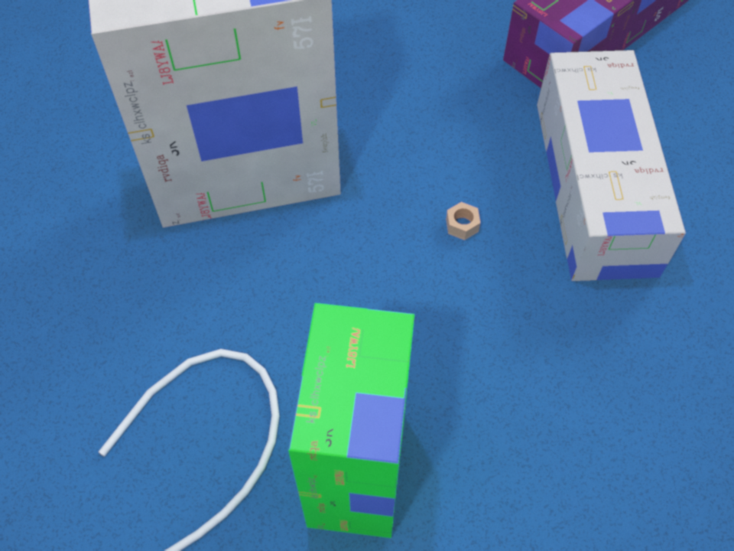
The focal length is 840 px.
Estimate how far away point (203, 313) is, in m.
0.67
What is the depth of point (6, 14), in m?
0.85
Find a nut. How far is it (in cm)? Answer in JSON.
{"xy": [463, 213], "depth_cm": 71.4}
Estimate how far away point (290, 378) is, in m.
0.64
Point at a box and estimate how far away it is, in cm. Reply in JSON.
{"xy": [607, 167], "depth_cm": 66.3}
